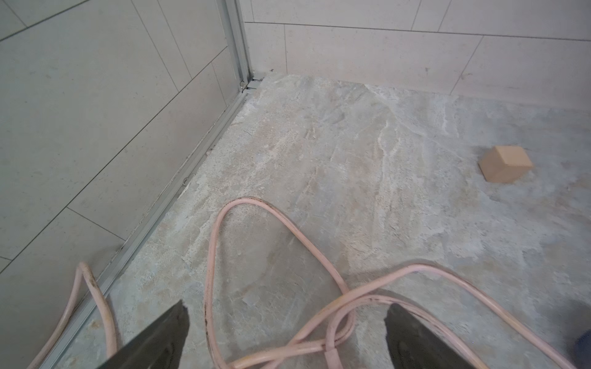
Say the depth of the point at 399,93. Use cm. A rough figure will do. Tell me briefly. The point at 399,93 lies at roughly 33 centimeters from the camera.
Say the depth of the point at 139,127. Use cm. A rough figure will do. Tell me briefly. The point at 139,127 lies at roughly 26 centimeters from the camera.
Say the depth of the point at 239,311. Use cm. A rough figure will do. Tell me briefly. The point at 239,311 lies at roughly 19 centimeters from the camera.
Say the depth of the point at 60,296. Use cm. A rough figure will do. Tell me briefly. The point at 60,296 lies at roughly 22 centimeters from the camera.
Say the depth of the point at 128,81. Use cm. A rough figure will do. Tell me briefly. The point at 128,81 lies at roughly 23 centimeters from the camera.
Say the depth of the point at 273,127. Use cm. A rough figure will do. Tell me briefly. The point at 273,127 lies at roughly 32 centimeters from the camera.
